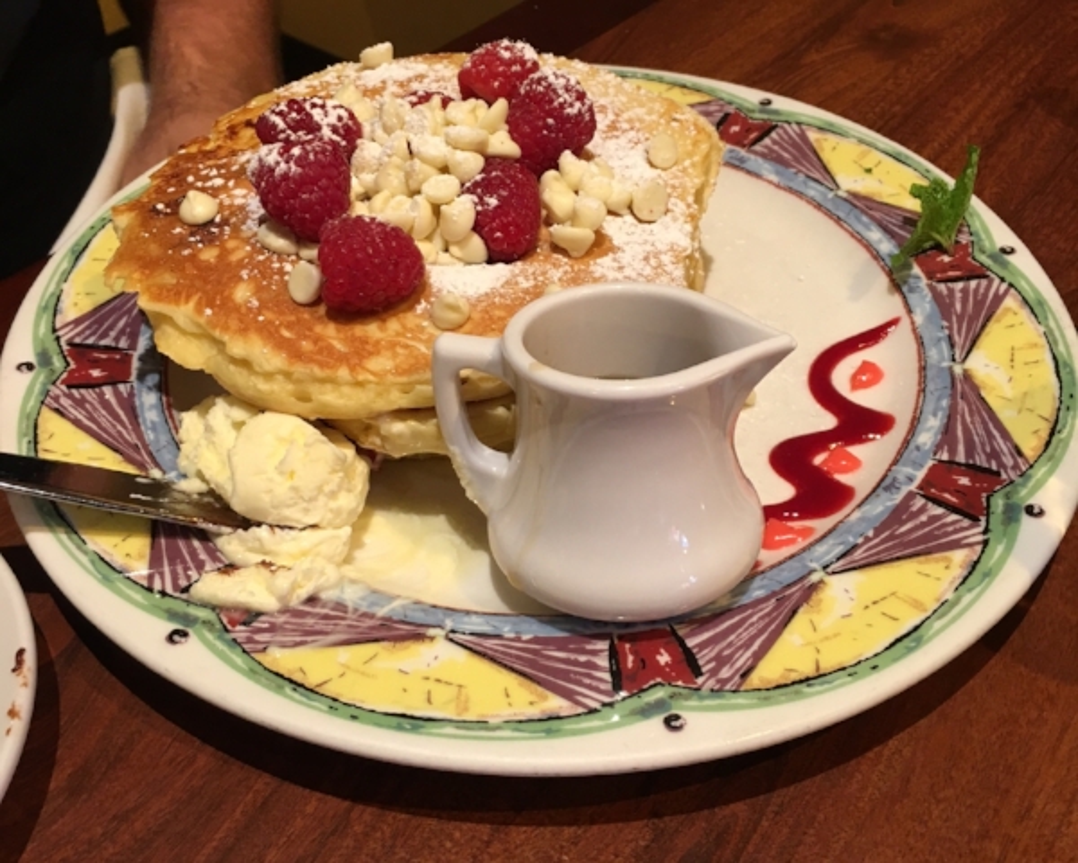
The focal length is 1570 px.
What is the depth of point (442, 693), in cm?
35.5
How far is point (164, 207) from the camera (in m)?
0.436
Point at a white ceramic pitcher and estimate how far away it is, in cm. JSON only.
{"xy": [617, 448], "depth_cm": 34.8}
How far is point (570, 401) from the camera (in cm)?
34.1
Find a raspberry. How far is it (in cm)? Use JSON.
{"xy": [367, 265], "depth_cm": 38.6}
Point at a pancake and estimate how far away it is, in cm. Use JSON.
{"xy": [387, 346], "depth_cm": 39.5}
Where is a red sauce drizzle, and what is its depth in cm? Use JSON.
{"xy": [829, 439], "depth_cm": 43.2}
